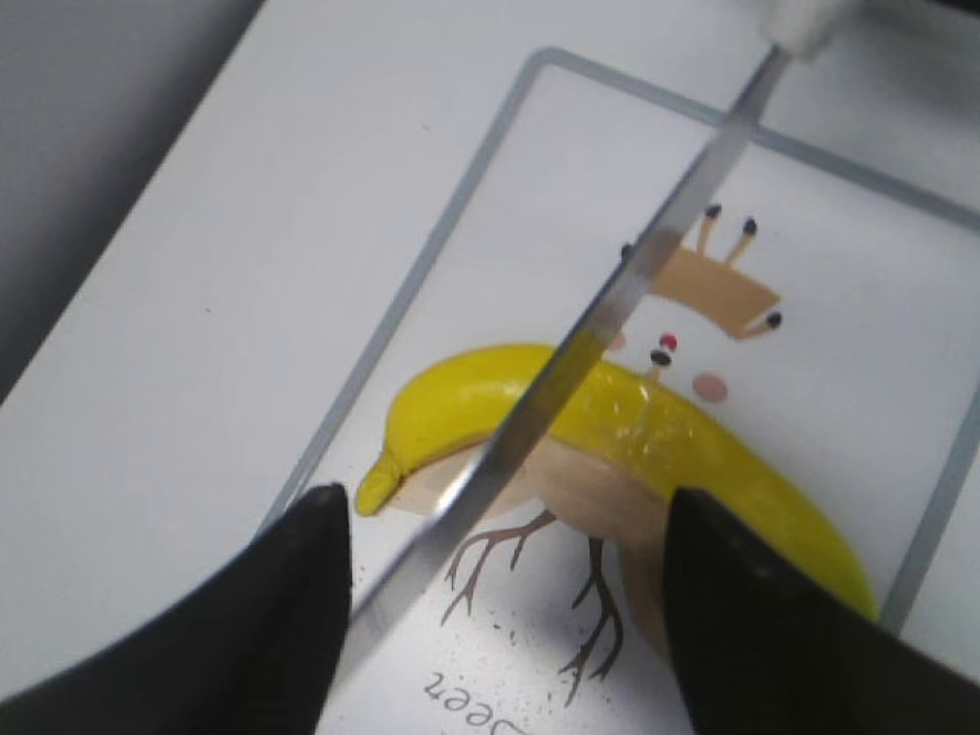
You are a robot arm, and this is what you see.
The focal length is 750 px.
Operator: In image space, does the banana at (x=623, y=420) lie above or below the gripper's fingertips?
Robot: Above
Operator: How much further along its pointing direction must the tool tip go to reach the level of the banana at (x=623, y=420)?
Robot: About 14.3 centimetres
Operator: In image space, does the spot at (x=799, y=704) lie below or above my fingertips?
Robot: Below
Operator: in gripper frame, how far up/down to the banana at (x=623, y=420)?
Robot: 4.7 centimetres down
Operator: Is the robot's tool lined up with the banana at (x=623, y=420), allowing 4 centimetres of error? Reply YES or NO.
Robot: NO
